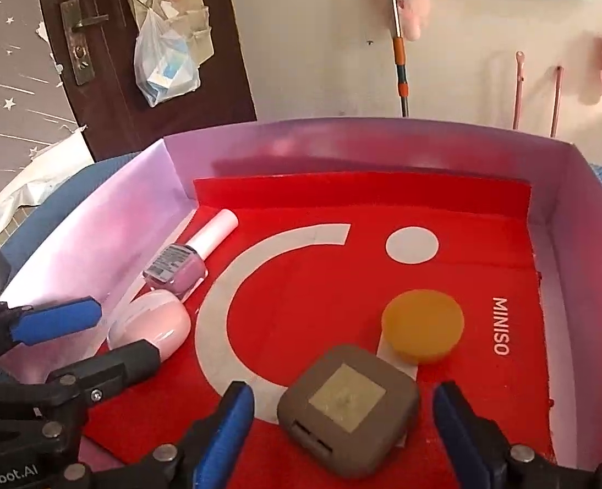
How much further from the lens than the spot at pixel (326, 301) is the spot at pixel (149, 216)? About 8.9 cm
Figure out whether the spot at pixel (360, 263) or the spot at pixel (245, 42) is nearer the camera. The spot at pixel (360, 263)
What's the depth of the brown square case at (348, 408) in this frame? About 11.5 cm
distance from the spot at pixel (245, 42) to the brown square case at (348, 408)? About 148.1 cm
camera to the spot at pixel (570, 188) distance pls About 15.2 cm
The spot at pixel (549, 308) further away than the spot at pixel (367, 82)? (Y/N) N
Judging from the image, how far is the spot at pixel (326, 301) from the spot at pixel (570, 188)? About 16.3 cm
